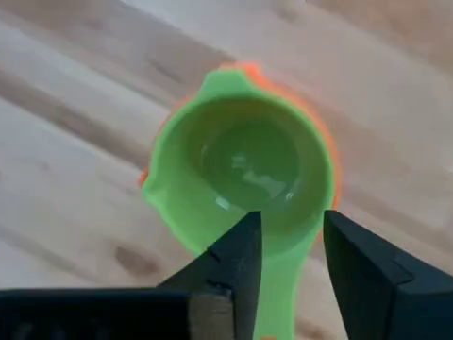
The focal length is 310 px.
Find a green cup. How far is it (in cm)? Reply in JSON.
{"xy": [238, 184], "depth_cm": 18.5}
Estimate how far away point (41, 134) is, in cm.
19.8
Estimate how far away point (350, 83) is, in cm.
17.3
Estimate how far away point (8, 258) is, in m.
0.224
